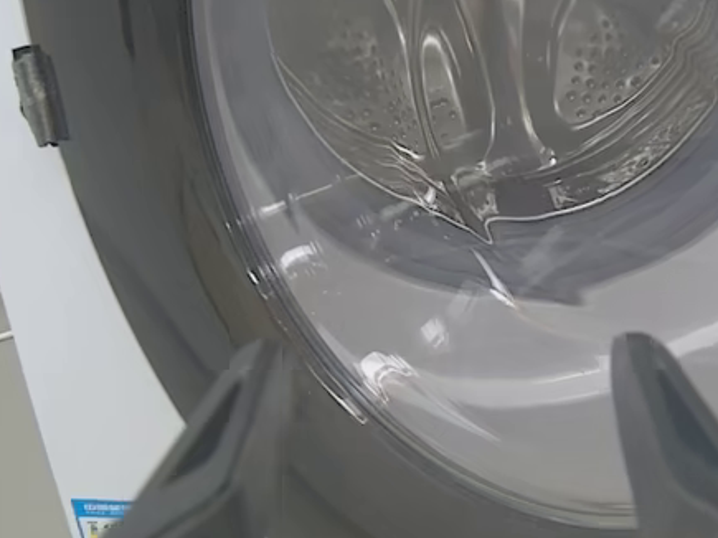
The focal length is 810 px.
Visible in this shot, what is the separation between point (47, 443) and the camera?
1.879 ft

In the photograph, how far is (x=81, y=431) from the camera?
564 millimetres

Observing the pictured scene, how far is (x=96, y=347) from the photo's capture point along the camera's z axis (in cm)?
52.8

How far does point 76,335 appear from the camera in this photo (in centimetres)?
52.6
